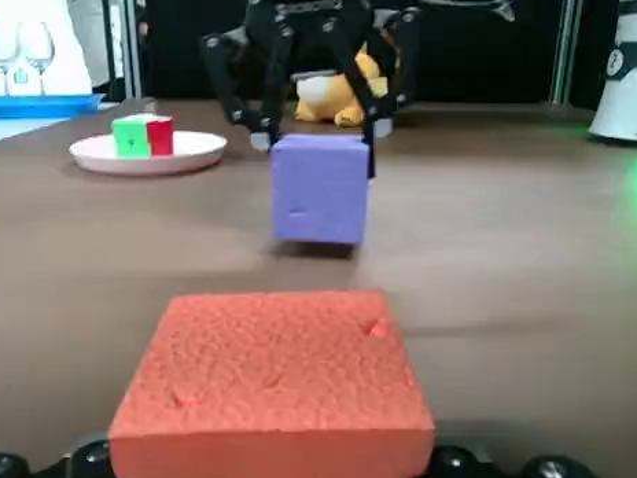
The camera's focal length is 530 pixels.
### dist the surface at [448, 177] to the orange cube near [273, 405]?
Roughly 52.8 centimeters.

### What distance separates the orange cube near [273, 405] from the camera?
The camera is 10.2 centimeters from the orange cube near [273, 405].

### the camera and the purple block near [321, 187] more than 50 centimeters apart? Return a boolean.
false

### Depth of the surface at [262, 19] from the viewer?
Around 39.4 centimeters.

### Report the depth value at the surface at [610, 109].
Its depth is about 82.3 centimeters.

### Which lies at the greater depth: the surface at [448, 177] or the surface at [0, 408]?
The surface at [448, 177] lies farther out.

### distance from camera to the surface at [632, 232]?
Somewhere near 41.9 centimeters.

